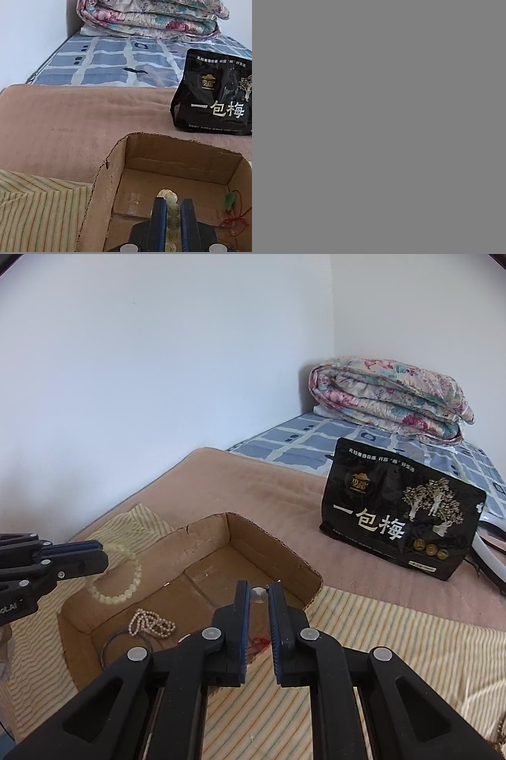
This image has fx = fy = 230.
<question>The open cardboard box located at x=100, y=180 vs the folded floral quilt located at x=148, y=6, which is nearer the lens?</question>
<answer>The open cardboard box</answer>
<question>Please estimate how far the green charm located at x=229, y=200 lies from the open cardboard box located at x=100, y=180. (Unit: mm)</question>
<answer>171 mm</answer>
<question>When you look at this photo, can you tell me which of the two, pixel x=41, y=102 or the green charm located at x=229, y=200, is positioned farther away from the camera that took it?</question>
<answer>Pixel x=41, y=102</answer>
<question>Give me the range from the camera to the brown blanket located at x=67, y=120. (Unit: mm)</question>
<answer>425 mm</answer>
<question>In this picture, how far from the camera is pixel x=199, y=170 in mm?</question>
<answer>300 mm</answer>
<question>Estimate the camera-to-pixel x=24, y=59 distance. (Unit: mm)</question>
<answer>600 mm</answer>
